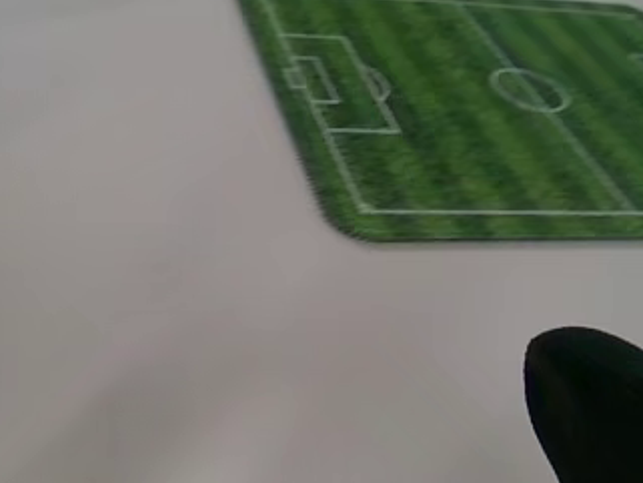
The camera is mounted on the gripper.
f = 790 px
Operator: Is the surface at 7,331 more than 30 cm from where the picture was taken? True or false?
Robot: False
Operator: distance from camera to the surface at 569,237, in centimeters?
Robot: 27.9
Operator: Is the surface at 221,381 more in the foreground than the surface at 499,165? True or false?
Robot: True
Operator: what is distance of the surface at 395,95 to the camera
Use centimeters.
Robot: 33.5
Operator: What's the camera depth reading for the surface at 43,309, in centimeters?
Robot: 20.5
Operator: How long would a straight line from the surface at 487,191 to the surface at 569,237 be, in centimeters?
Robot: 3.2
